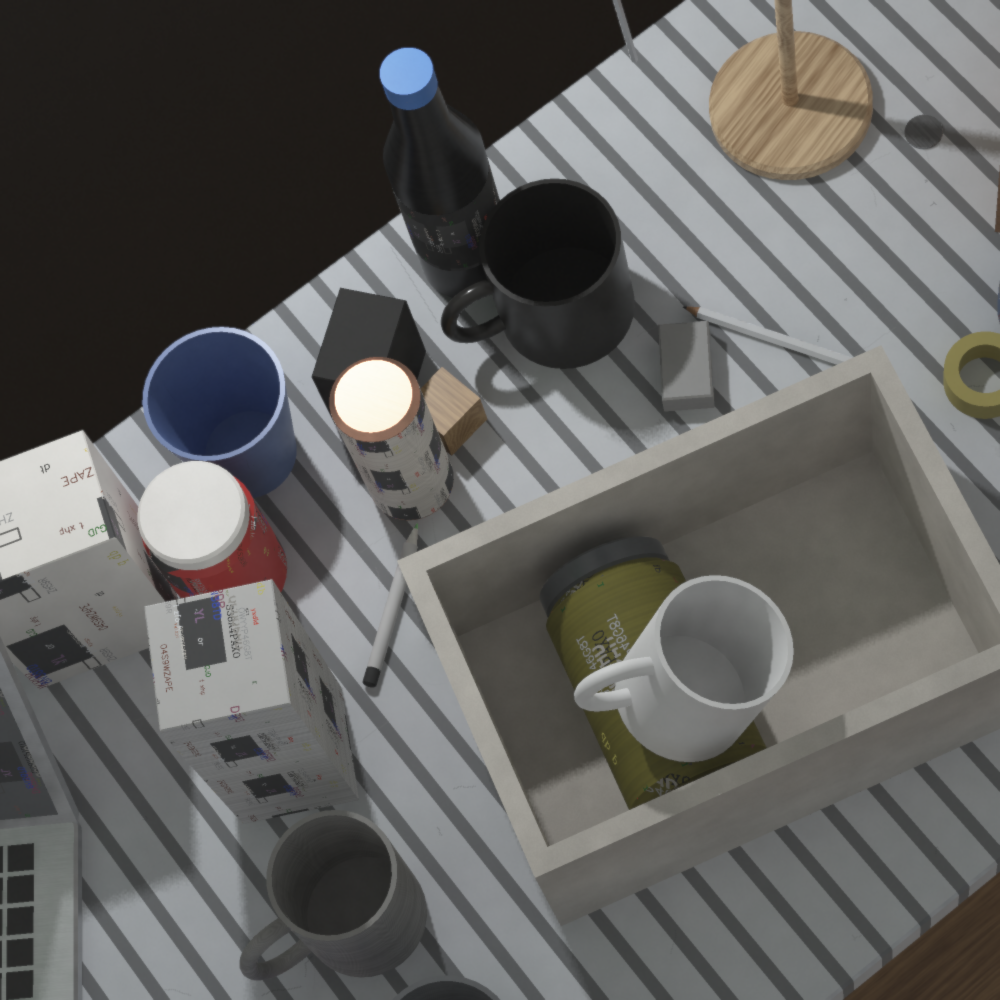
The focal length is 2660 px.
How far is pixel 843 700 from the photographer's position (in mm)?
1552

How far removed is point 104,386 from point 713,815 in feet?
3.34

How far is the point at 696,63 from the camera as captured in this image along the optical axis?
1.72 meters

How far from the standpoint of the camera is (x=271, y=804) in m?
1.55

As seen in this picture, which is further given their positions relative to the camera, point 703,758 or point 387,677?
point 387,677

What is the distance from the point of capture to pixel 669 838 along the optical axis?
1457mm

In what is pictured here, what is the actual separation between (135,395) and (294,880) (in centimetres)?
93.0

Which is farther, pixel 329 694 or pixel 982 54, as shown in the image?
pixel 982 54

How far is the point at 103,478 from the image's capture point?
1511 millimetres

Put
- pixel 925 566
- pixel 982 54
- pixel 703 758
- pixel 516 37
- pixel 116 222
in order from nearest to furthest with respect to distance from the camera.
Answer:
pixel 703 758 < pixel 925 566 < pixel 982 54 < pixel 116 222 < pixel 516 37

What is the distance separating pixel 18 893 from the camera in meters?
1.57

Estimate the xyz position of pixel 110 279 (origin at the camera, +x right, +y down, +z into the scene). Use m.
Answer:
(-0.322, -0.182, 2.196)

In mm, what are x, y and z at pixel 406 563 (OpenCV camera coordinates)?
(-53, 36, 1495)

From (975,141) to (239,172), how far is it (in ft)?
2.41

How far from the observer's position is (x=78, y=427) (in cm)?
234.1

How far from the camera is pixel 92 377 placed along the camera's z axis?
2293mm

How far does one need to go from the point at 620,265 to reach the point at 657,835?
356mm
